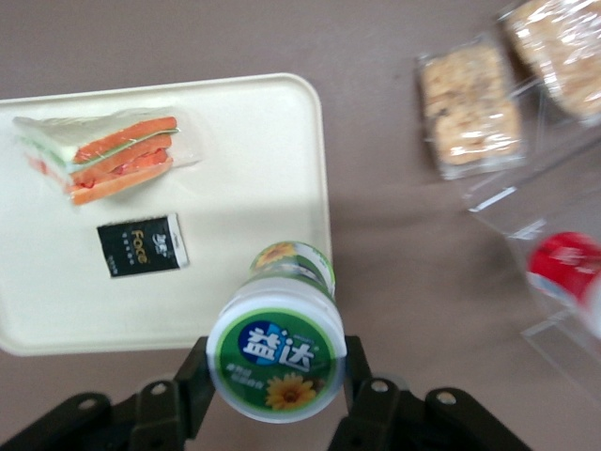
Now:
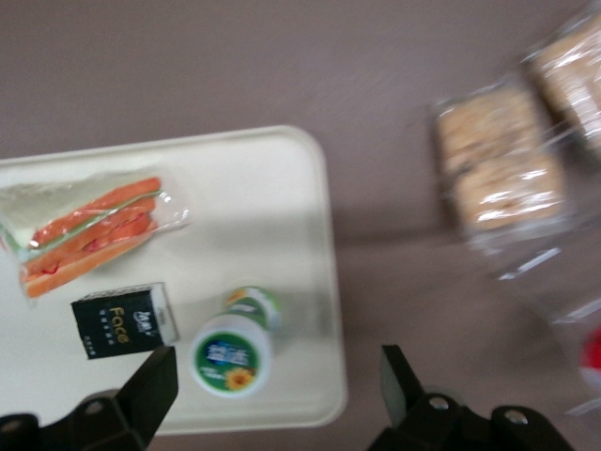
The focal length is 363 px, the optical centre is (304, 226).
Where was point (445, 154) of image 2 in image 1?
[427, 100]
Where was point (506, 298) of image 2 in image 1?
[476, 233]
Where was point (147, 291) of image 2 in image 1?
[164, 218]
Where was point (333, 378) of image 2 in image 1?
hidden
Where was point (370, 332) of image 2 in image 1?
[357, 260]
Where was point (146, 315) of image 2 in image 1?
[163, 238]
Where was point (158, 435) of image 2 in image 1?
[170, 349]
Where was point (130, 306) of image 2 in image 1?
[149, 230]
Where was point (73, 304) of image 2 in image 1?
[99, 229]
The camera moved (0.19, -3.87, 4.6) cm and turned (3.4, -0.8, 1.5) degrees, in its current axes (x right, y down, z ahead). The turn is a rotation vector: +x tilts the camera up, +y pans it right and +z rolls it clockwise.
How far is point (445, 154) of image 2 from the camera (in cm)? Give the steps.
In image 1: (427, 100)
Lens distortion: small
Corrected for the turn = (427, 100) rotated by (-3.4, 0.8, -1.5) degrees = (427, 120)
Disparity in y = 120 - 154 = -34 px
Pixels from centre = 120 - 226 = -106 px
Depth = (focal length · move down - pixels from centre · move ahead) / disparity = (363 · (-3.87) - (-106) · 4.6) / (-34) = (-1404.81 - (-487.6)) / (-34) = -917.21 / (-34) = 27.0 cm
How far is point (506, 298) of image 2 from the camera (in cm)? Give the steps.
In image 1: (476, 233)
Lens distortion: small
Corrected for the turn = (476, 233) rotated by (-3.4, 0.8, -1.5) degrees = (483, 250)
Disparity in y = 250 - 298 = -48 px
Pixels from centre = 250 - 226 = 24 px
Depth = (focal length · move down - pixels from centre · move ahead) / disparity = (363 · (-3.87) - 24 · 4.6) / (-48) = (-1404.81 - 110.4) / (-48) = -1515.21 / (-48) = 31.6 cm
